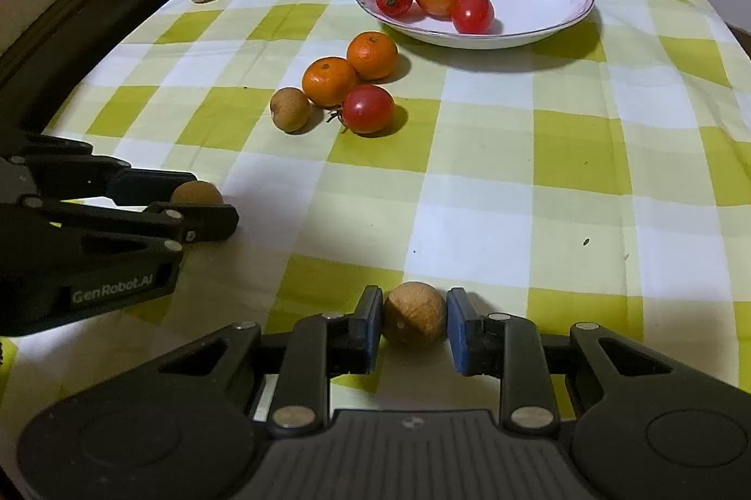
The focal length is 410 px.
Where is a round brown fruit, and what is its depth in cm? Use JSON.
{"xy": [414, 313], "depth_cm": 13.5}
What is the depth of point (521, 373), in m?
0.072
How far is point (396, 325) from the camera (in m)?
0.136
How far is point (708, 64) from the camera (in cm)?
24.5
